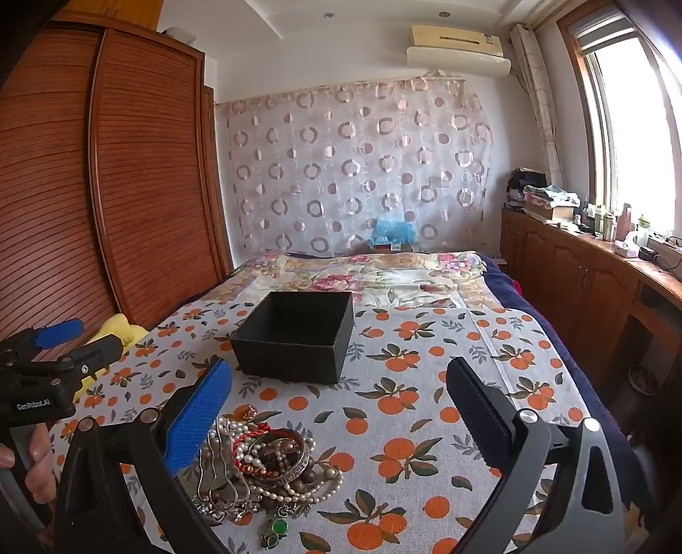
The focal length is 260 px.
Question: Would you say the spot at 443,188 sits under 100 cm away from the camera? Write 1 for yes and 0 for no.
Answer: 0

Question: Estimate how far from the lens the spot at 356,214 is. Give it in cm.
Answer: 212.9

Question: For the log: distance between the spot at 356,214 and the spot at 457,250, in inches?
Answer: 35.9

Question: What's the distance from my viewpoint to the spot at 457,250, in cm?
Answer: 206.9

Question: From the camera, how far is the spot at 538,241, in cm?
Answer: 137.9

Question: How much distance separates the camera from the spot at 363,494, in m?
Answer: 0.163

